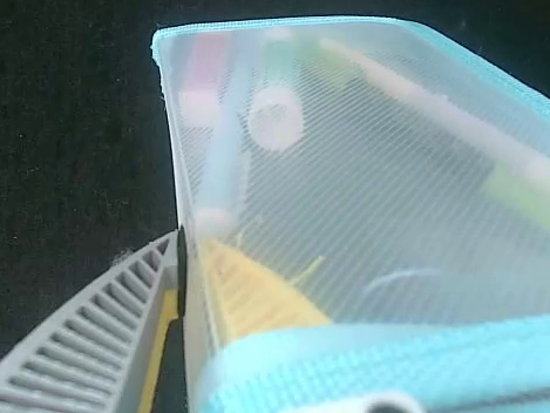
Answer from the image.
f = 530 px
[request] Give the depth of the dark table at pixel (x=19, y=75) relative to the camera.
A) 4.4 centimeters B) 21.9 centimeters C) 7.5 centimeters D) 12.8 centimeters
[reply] B)
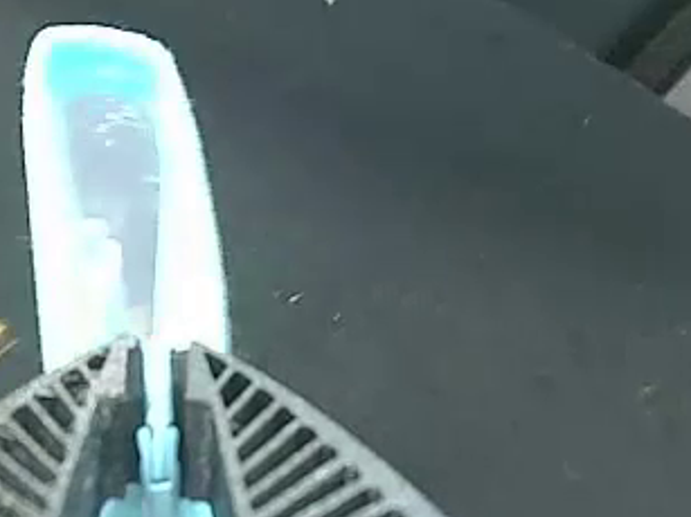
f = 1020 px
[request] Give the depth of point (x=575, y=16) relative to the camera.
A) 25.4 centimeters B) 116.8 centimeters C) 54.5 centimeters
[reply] C)
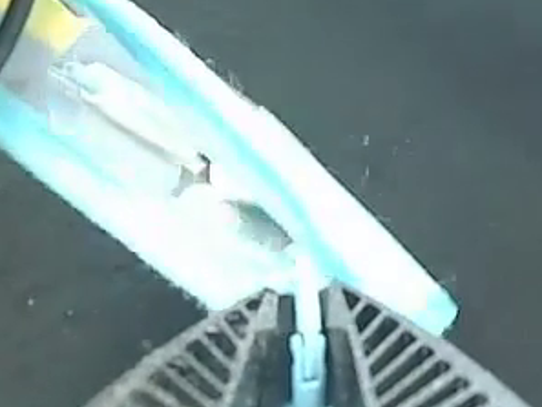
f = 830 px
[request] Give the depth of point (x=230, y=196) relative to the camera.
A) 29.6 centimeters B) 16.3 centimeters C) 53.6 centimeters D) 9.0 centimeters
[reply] B)
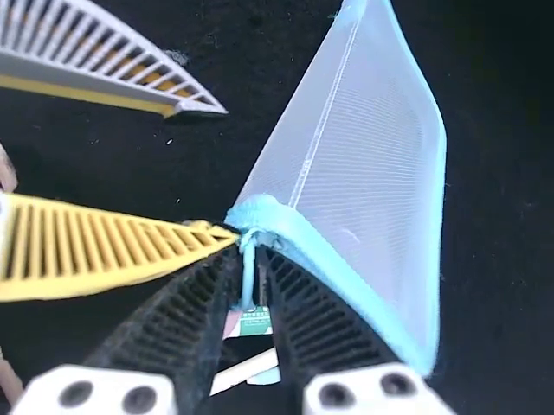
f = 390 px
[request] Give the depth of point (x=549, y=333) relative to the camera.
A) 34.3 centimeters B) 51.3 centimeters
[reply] A)
